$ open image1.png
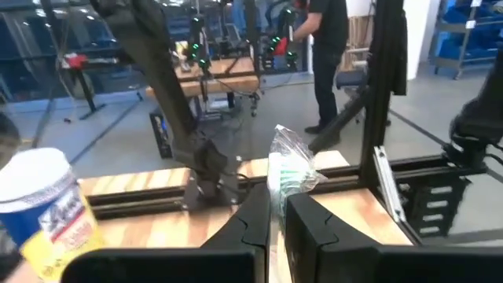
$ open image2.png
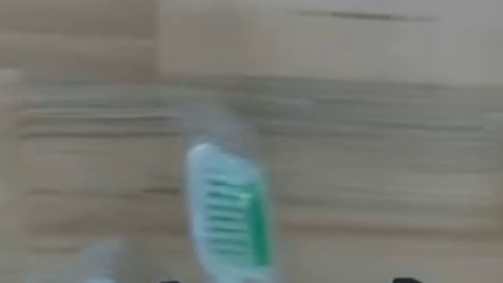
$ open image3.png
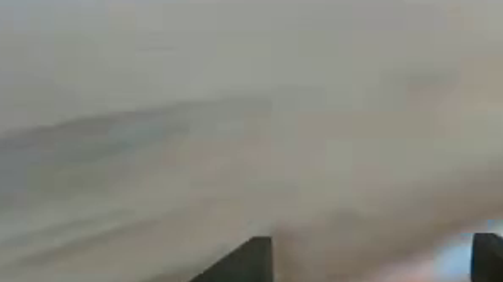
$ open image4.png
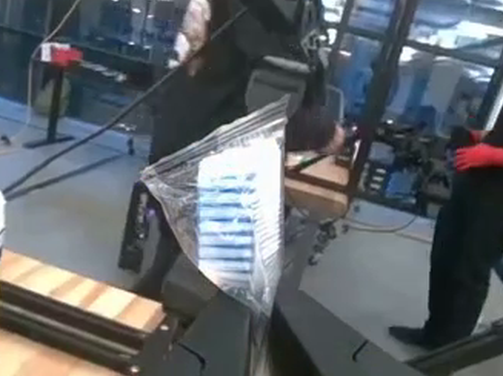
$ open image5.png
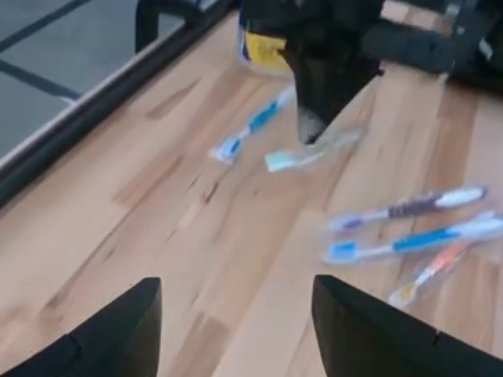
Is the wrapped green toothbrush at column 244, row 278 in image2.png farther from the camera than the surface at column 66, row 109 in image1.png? no
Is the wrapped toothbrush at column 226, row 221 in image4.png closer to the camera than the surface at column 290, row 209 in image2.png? yes
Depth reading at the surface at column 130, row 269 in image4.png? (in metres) 2.6 m
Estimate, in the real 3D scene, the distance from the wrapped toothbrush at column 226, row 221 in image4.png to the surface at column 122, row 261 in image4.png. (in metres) 2.6 m
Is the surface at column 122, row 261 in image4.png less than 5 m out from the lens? yes
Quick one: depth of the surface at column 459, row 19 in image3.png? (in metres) 0.2 m
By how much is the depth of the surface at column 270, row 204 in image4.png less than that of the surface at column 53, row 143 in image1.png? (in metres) 3.0 m
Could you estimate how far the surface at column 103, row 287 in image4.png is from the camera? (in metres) 0.8 m
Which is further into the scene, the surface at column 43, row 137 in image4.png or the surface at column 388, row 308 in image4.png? the surface at column 43, row 137 in image4.png
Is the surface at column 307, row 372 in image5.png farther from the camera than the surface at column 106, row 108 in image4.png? no
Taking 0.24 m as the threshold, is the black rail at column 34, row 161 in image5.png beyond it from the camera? yes
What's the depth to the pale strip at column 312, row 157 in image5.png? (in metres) 0.5 m
